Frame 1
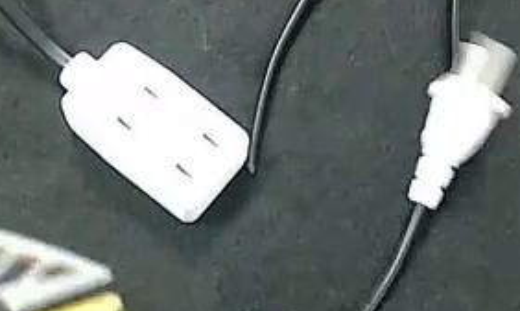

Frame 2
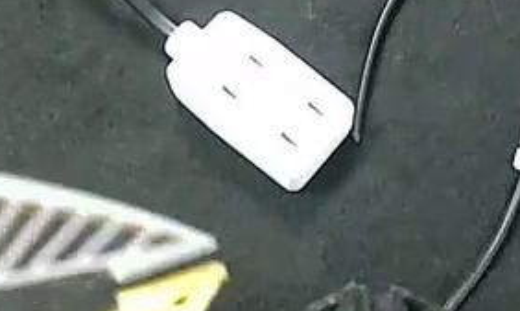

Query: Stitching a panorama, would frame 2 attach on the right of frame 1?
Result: No
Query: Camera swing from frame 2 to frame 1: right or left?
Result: Right
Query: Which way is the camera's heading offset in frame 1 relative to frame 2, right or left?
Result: Right
